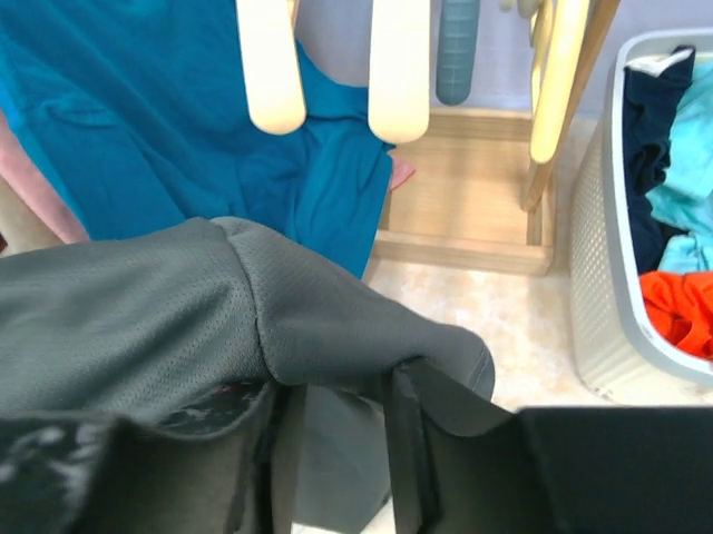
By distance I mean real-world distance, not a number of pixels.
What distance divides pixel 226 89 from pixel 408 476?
48.7 centimetres

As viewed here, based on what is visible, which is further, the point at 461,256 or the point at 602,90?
the point at 602,90

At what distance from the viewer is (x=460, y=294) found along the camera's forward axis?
56.3 centimetres

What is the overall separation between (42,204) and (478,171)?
53.0 cm

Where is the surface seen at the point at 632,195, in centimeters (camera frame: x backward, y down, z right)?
(-42.5, -7.4, 27.1)

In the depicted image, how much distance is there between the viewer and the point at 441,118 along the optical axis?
65.0 centimetres

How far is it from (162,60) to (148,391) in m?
0.385

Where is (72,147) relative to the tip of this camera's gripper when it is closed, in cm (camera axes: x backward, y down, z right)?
(-13.0, -10.0, -17.9)

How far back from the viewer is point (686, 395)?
374mm

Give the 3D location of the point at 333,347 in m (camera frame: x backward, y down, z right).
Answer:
(-0.109, 0.019, -0.006)

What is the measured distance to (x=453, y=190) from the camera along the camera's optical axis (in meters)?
0.631

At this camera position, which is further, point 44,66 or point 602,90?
point 602,90

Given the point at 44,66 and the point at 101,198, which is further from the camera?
the point at 101,198

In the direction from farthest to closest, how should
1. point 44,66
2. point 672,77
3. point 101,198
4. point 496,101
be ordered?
point 496,101 > point 672,77 > point 101,198 > point 44,66

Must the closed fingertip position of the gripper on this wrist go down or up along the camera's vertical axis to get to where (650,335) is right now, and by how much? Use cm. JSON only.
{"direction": "down", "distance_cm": 2.7}

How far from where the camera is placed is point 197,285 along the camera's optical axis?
3.96 inches

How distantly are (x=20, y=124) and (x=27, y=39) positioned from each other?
51mm

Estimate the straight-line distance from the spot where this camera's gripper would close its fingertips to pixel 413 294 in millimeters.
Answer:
430

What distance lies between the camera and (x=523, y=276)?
561 millimetres

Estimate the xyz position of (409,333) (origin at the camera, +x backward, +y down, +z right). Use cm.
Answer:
(-12.2, 1.7, 1.5)

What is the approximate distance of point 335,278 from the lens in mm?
123

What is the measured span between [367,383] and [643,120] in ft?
1.556

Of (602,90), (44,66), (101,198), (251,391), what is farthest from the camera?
(602,90)

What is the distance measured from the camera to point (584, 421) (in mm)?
34

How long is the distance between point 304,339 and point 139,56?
0.362 metres

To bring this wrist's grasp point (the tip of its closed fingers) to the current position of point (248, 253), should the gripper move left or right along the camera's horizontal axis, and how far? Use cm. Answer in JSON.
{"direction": "left", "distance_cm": 2.3}

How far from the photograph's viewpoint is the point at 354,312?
12.0 centimetres
